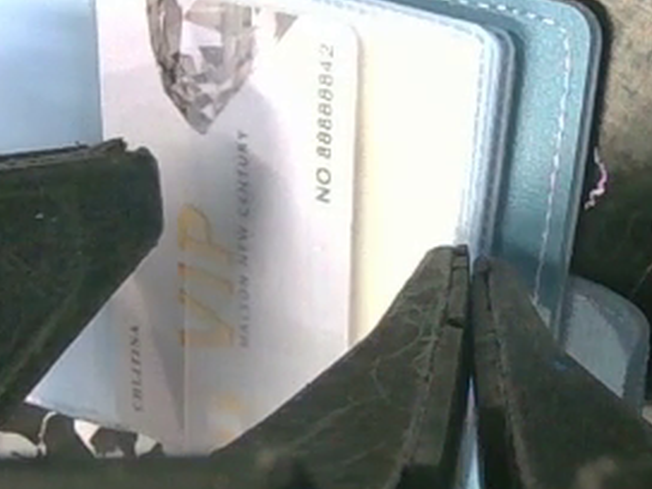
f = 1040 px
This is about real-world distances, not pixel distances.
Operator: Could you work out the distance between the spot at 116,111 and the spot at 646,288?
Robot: 9.1 cm
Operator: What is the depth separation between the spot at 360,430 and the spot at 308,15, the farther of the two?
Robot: 6.6 cm
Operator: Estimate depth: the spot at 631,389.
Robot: 15.0 cm
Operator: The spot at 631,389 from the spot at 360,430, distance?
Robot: 7.7 cm
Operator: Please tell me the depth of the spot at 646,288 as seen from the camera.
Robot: 14.7 cm
